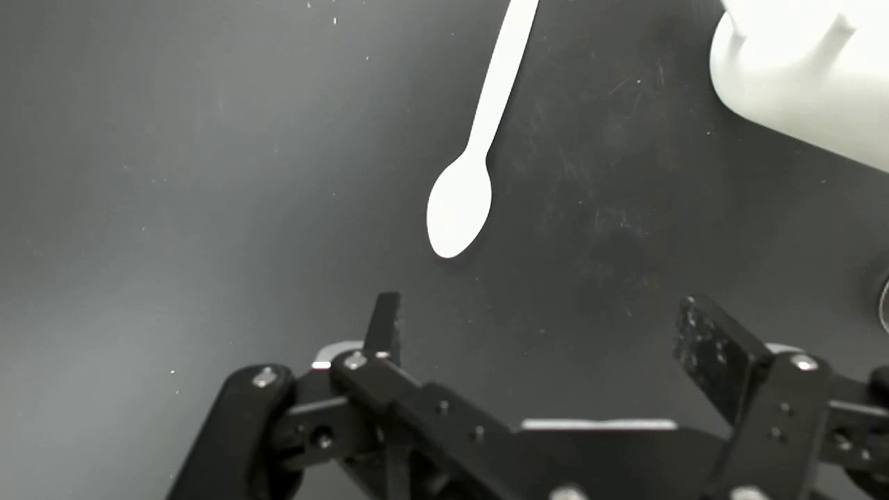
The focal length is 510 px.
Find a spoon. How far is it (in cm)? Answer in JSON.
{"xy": [458, 207], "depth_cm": 26.9}
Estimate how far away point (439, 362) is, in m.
0.318
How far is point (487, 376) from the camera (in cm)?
32.3
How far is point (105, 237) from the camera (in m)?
0.278
